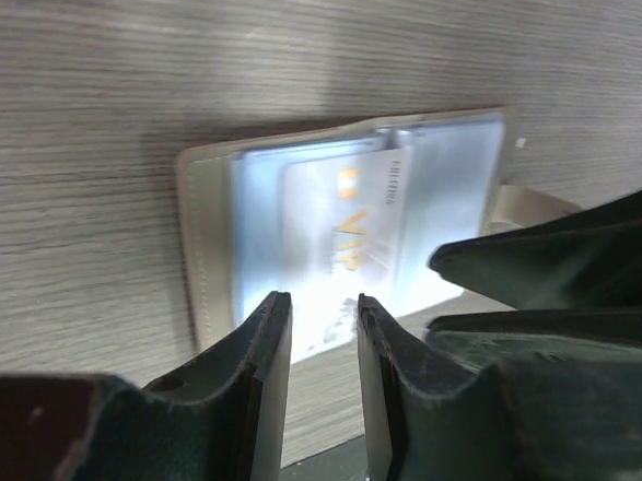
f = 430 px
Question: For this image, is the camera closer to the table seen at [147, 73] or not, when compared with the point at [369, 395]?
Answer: nope

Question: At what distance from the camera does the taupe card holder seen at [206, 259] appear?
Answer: 14.5 cm

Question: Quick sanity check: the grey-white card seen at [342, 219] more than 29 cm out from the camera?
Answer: nope

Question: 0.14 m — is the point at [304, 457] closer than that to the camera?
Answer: nope

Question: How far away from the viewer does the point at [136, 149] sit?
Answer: 13.1 cm

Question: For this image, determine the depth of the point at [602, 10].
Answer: 20.2 cm

